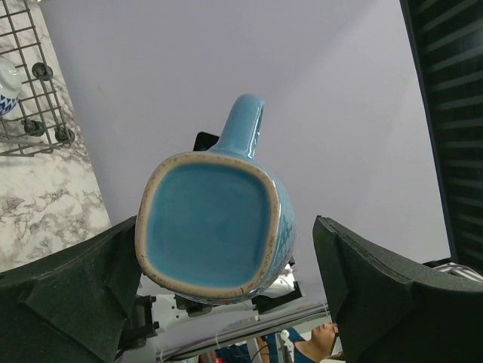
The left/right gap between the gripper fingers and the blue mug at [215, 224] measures 3 millimeters to the left.
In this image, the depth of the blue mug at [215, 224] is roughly 105 millimeters.
